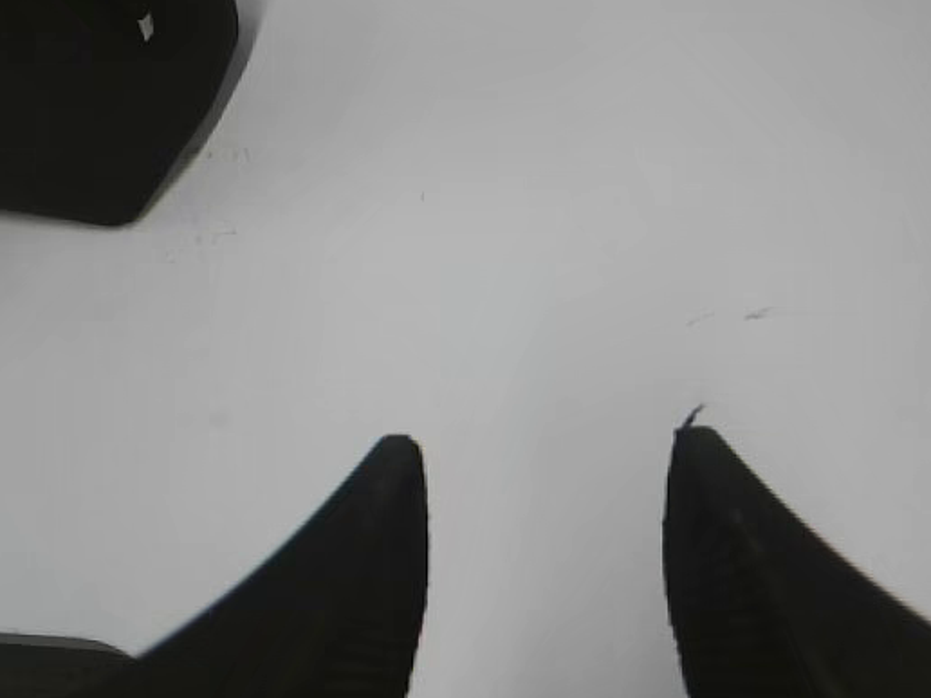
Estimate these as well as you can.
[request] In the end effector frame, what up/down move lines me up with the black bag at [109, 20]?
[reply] Up by 2.9 cm.
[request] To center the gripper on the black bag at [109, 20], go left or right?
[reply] Left.
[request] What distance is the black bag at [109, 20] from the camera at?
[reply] Approximately 39.5 cm.
